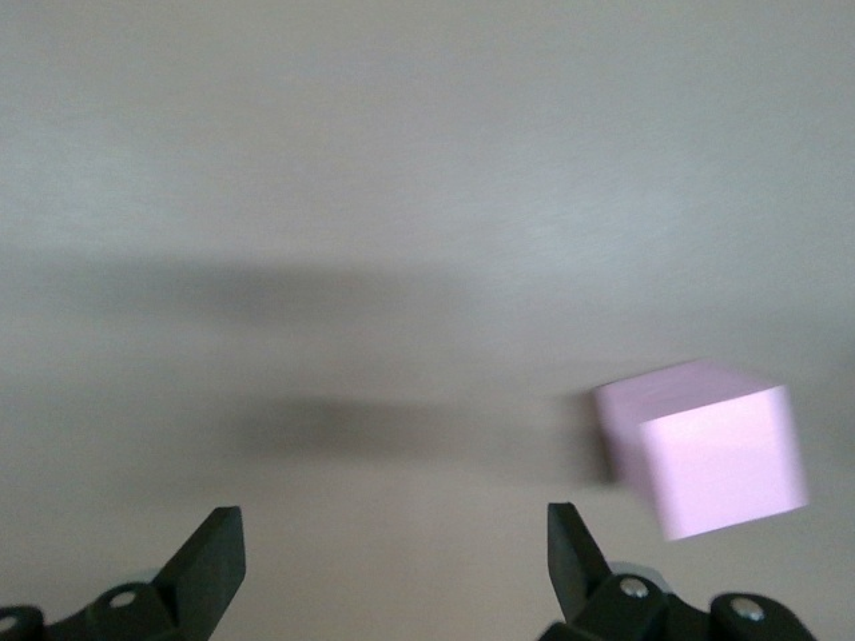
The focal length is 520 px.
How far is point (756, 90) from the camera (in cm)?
27.2
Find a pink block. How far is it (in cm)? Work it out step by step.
Pixel: (702, 434)
Opposite edges: (683, 365), (725, 527)
Size in pixels = √((725 − 683)² + (527 − 365)²) = 167 px
Physical size ≈ 8.3 cm
Distance from the camera = focal length × physical size ÷ size in pixels = 520 × 8.3 ÷ 167 = 25.8 cm
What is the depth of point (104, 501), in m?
0.30
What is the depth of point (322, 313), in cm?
28.5
